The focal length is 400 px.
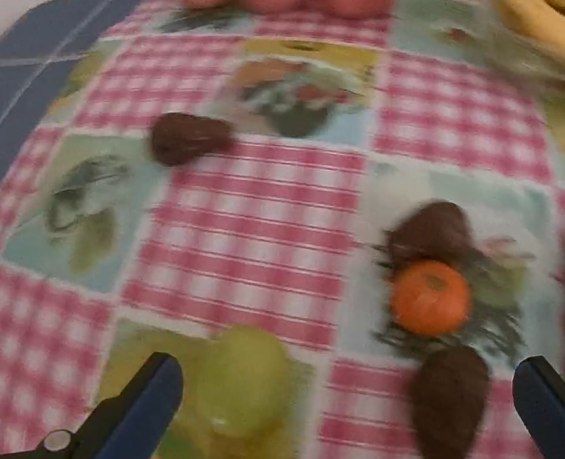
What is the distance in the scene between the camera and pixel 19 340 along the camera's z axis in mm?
207

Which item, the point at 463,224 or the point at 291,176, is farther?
the point at 291,176

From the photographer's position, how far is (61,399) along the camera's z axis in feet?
0.613

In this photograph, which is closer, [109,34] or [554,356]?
[554,356]

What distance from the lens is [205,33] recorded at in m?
0.337

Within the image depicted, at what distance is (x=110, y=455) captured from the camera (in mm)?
69

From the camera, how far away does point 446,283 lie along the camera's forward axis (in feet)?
0.545

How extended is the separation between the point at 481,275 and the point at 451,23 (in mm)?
263

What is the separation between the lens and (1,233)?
25.0 centimetres

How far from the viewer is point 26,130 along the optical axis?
30.7 cm

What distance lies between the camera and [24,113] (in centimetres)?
32.2

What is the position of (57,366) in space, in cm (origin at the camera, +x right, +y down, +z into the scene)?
(-13.5, 7.7, 19.7)

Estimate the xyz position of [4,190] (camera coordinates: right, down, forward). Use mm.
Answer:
(-235, -33, 273)

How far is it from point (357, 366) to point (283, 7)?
1.041ft

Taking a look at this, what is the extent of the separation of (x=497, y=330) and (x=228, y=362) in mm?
135

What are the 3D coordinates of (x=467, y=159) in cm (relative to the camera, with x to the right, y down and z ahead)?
(11.5, -4.5, 22.8)

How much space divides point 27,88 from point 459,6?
46.2cm

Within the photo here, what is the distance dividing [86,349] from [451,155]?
24.9 cm

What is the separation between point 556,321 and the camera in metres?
0.175

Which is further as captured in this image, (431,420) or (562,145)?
(562,145)

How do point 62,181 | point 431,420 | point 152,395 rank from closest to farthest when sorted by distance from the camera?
point 152,395 → point 431,420 → point 62,181

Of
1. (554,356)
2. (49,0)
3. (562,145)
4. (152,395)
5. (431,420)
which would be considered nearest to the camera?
(152,395)

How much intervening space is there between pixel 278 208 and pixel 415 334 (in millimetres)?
105
